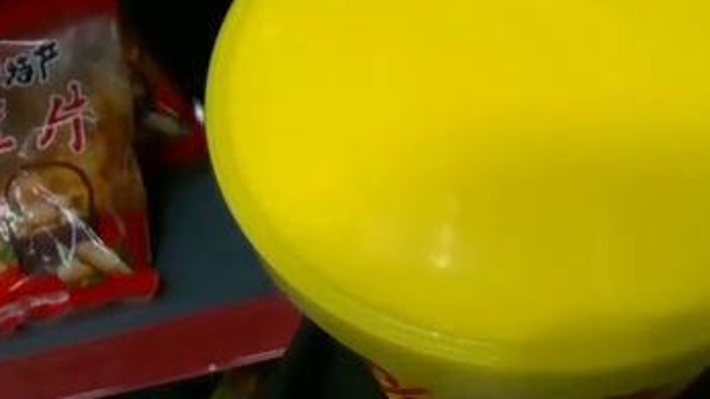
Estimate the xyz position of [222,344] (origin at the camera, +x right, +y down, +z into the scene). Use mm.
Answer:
(-79, 90, 420)

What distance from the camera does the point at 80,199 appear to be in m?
0.469

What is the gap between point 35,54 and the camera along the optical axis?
519 mm

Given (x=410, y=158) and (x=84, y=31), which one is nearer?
(x=410, y=158)

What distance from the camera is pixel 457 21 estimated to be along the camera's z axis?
0.065 metres

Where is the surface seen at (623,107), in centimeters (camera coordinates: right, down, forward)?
(2.5, -0.9, 5.9)

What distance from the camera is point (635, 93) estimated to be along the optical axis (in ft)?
0.193

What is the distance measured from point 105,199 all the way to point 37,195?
0.138 feet

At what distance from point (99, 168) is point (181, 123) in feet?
0.334

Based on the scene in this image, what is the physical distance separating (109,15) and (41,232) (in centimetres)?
16.9

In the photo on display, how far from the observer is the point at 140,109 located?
0.556 metres

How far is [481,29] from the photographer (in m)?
0.064

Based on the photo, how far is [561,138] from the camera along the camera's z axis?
58mm

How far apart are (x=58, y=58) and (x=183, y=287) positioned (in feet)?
0.638

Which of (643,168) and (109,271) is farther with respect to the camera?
(109,271)

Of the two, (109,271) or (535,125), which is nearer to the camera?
(535,125)

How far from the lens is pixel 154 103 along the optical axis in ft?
1.850

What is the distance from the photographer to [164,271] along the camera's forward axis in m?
0.465

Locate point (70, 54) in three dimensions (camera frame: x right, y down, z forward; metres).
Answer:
(-0.195, -0.101, 0.513)

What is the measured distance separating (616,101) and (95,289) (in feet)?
1.475

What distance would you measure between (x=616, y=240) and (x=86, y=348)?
1.479ft
